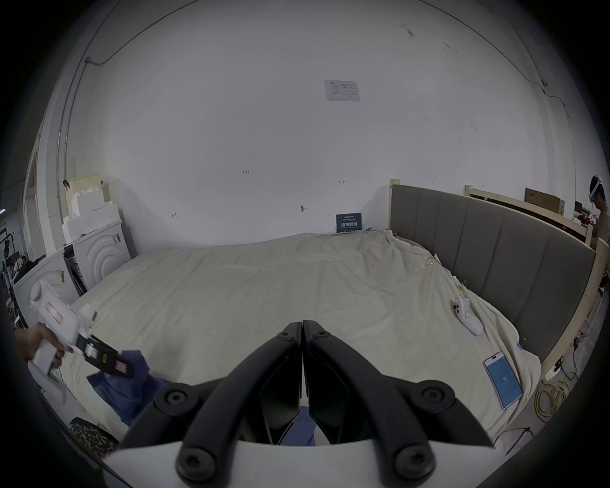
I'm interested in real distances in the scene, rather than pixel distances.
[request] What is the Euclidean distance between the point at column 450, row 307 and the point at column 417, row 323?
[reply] Around 5.2 inches.
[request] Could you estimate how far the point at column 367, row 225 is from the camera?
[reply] Somewhere near 47.7 inches.
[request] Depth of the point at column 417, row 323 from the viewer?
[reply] Around 15.4 inches.
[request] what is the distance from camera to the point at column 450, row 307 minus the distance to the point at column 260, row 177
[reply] Estimated -26.8 inches.
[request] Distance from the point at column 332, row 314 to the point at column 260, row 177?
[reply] ~36.8 inches
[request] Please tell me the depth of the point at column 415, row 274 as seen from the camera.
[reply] I'd say 22.8 inches.
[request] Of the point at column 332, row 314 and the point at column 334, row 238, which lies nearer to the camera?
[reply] The point at column 332, row 314, by the look of it.
